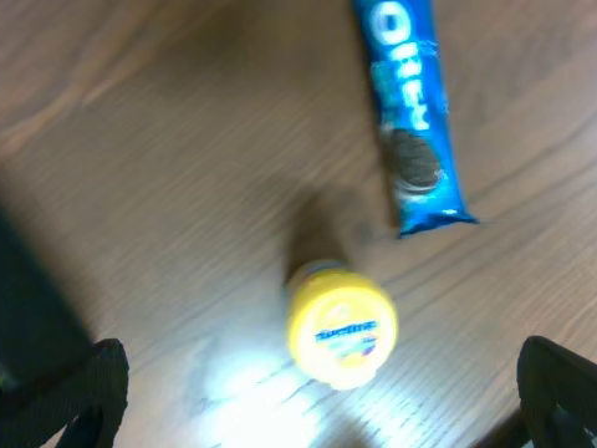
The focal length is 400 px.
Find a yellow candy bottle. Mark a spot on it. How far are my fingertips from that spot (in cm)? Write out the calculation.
Where the fingertips would meet: at (316, 370), depth ≈ 9.5 cm
Yellow candy bottle: at (341, 315), depth ≈ 20.5 cm
Forward = object depth − fingertip depth = 20.5 − 9.5 = 11.0 cm
Right of the fingertips ≈ 1.2 cm
Down from the fingertips ≈ 1.3 cm
Distance = √(forward² + right² + down²) = √(11.0² + 1.2² + 1.3²) = 11.1 cm
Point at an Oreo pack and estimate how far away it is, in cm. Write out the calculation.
Location: (397, 20)
Opposite edges: (379, 118), (446, 105)
Apparent size = √((446 − 379)² + (118 − 105)²) = 68 px
Actual size ≈ 4.5 cm
Depth = focal length × actual size ÷ apparent size = 400 × 4.5 ÷ 68 = 26.5 cm
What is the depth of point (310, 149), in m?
0.29
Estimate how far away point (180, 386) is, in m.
0.29
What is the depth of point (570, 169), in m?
0.32
